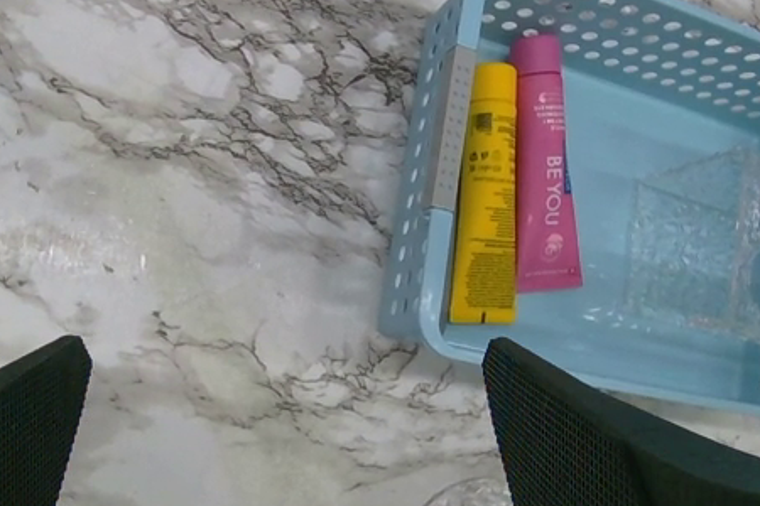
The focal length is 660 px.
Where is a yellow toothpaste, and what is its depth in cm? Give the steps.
Position in the image: (483, 269)
Opposite edges: (481, 323), (499, 63)
Size in pixels = sqrt((499 - 481)^2 + (323 - 63)^2) = 261 px
True size: about 14.9 cm
Distance = focal length * true size / size in pixels = 660 * 14.9 / 261 = 37.7 cm
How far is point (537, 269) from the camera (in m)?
0.40
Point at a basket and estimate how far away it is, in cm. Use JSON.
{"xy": [674, 85], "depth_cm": 42.3}
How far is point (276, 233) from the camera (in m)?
0.36
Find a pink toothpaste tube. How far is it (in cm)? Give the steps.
Position in the image: (548, 253)
Opposite edges: (542, 36), (549, 288)
Size in pixels = sqrt((549 - 542)^2 + (288 - 36)^2) = 252 px
True size: about 14.9 cm
Distance = focal length * true size / size in pixels = 660 * 14.9 / 252 = 39.0 cm
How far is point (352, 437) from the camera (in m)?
0.36
